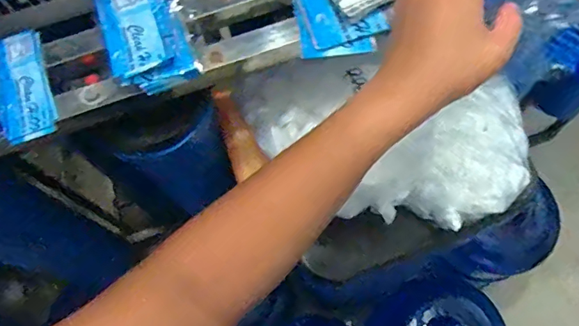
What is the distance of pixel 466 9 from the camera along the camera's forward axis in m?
0.309

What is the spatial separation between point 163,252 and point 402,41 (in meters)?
0.223

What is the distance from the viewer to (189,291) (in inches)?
12.78

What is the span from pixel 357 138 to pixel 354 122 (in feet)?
0.037

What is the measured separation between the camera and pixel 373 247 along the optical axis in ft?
3.340

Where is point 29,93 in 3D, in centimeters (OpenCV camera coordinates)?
(-21.8, -5.8, 40.6)

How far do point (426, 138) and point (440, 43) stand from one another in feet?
0.619

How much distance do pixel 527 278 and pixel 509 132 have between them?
0.879 m

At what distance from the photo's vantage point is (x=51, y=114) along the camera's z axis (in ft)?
1.305

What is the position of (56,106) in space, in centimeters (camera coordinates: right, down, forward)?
(-19.4, -4.7, 40.4)

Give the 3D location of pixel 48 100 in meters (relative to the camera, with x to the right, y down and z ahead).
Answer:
(-0.201, -0.052, 0.404)

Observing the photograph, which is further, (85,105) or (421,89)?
(85,105)

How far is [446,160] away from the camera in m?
0.555

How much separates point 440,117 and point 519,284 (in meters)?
0.940

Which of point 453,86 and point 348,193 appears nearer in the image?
point 453,86

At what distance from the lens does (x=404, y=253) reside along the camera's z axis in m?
1.017

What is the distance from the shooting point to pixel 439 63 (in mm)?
314

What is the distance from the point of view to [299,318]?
99.0cm

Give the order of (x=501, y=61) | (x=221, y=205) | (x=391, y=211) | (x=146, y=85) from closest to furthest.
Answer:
(x=501, y=61) → (x=221, y=205) → (x=146, y=85) → (x=391, y=211)

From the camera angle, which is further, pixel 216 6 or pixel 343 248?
pixel 343 248

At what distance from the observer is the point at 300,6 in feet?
1.397

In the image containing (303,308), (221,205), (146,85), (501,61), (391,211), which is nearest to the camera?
(501,61)

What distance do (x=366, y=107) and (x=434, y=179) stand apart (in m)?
0.253
